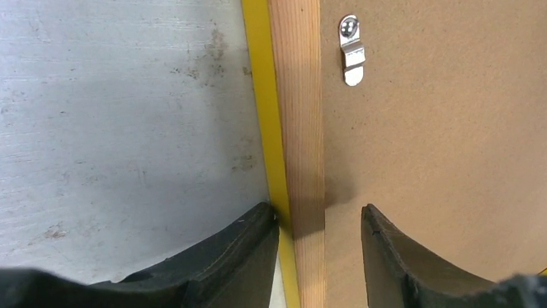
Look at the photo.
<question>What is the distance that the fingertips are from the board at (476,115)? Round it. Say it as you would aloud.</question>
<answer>Ten centimetres</answer>
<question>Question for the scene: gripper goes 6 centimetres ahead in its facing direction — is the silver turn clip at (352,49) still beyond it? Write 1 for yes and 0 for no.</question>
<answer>0</answer>
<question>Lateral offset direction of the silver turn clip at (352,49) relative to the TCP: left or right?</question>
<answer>Right</answer>
